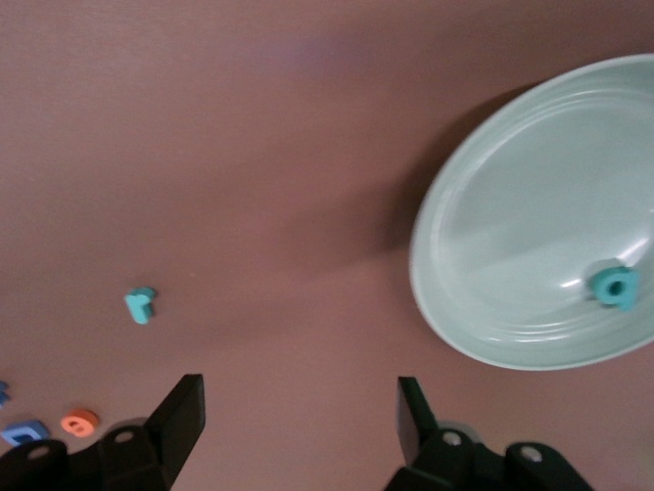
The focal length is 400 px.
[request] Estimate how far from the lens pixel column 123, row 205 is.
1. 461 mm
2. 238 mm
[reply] 2. 238 mm
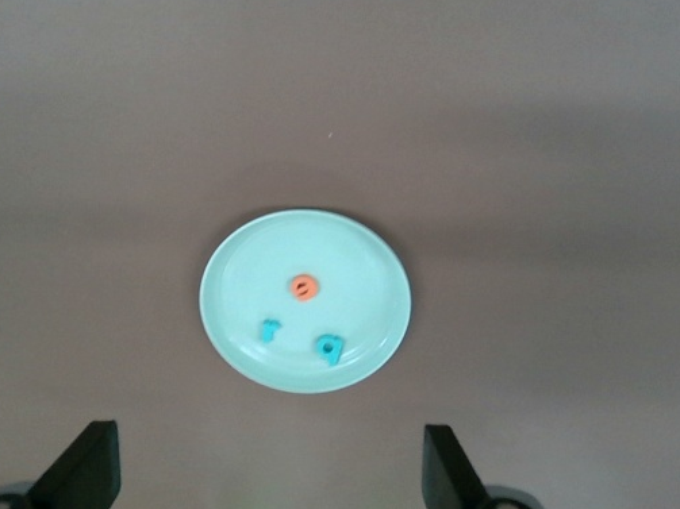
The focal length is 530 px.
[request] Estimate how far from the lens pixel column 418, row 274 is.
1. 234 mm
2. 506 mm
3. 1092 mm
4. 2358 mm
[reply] 2. 506 mm
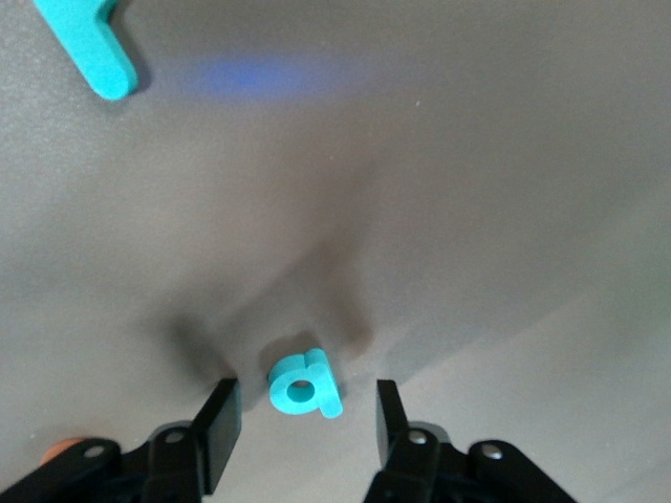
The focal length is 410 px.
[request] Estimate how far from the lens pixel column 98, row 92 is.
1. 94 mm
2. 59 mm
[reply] 1. 94 mm
